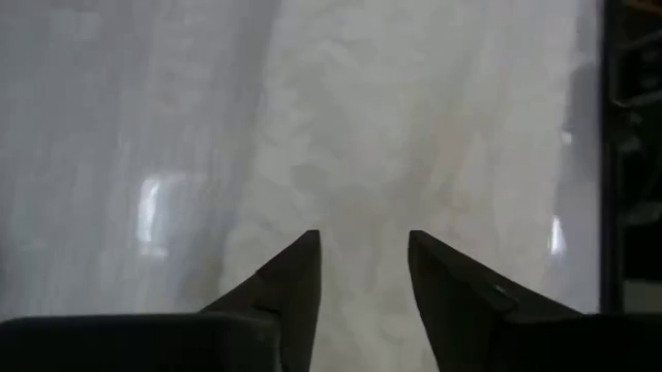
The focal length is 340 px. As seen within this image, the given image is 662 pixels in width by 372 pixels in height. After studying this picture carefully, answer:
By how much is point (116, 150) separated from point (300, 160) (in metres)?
0.091

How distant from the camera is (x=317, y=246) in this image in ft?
0.306

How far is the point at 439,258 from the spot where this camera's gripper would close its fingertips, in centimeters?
3.1

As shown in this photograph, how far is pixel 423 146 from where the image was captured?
20.8 centimetres

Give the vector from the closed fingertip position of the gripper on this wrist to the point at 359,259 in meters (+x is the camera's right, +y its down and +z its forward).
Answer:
(0.004, 0.021, 0.081)

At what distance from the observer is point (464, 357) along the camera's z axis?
70 millimetres

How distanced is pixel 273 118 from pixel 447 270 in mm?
136

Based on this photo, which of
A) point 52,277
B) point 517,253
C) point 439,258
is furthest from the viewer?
point 517,253

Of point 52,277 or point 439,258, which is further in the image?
point 52,277

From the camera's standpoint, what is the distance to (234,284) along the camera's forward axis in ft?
0.562

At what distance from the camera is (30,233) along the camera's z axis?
0.150m

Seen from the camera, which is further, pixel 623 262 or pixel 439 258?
pixel 623 262

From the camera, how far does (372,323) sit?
0.189 m

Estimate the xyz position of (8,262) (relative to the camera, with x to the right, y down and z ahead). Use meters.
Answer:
(-0.143, 0.032, 0.146)

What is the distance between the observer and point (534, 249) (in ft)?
0.731

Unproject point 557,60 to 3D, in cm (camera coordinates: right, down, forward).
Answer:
(16.5, -9.5, 24.4)

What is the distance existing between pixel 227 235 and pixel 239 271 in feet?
0.065

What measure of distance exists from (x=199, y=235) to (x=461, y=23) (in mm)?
213

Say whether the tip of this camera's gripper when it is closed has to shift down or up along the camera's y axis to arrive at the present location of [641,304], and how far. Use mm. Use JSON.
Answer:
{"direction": "down", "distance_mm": 64}

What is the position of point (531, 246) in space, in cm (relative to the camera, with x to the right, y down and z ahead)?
(13.2, 3.8, 22.2)

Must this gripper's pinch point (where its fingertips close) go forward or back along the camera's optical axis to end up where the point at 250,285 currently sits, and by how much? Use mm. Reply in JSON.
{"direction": "back", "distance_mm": 41}

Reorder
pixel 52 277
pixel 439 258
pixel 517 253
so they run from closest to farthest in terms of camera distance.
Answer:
1. pixel 439 258
2. pixel 52 277
3. pixel 517 253

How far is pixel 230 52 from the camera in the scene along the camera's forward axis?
0.598 feet

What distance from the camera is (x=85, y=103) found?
0.529 feet

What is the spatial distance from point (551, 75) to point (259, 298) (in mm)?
269

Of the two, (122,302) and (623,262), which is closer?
(122,302)

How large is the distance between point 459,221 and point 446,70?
0.098 meters
